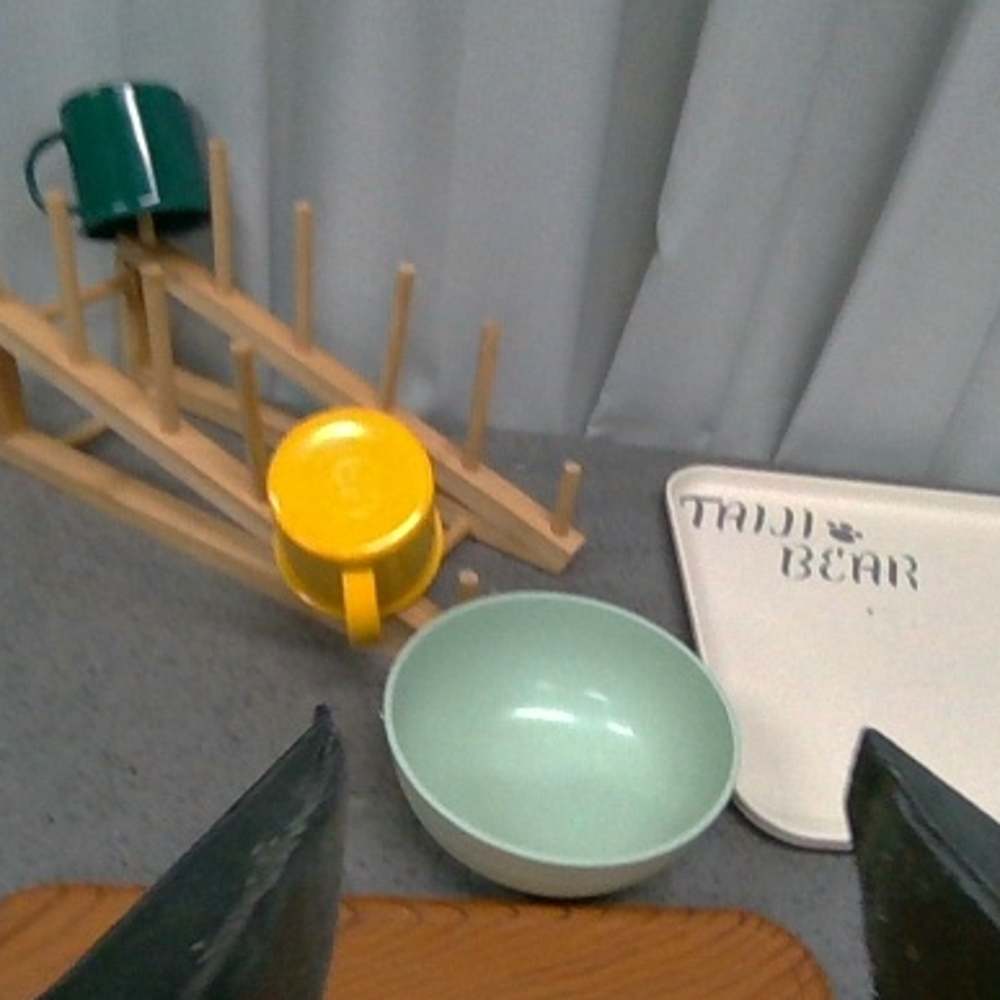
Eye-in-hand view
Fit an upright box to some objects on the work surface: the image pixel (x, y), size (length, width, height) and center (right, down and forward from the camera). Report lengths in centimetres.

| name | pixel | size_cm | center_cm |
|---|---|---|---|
| light green bowl | [554, 745] | [13.5, 13.2, 5.7] | [2.1, 10.5, 40.4] |

